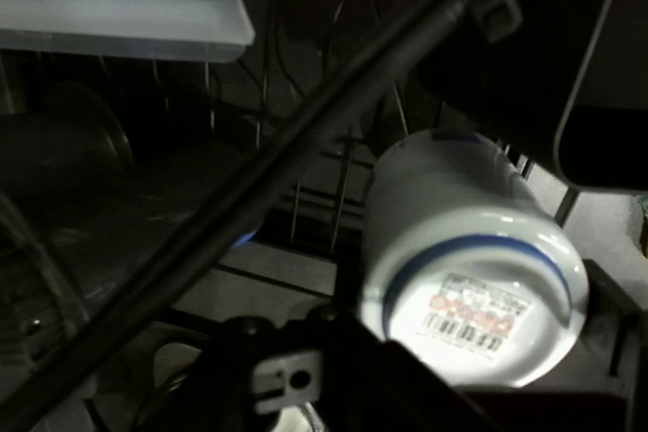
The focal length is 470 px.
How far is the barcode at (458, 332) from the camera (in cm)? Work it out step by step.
Real size ~ 2.6 cm
Edge pixels: (424, 320), (499, 347)
Size in pixels = sqrt((499 - 424)**2 + (347 - 320)**2) = 80 px
Depth = focal length * real size / size in pixels = 470 * 2.6 / 80 = 15.3 cm
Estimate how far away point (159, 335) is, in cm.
43.6
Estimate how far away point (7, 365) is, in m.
0.195
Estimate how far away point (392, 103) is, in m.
0.271
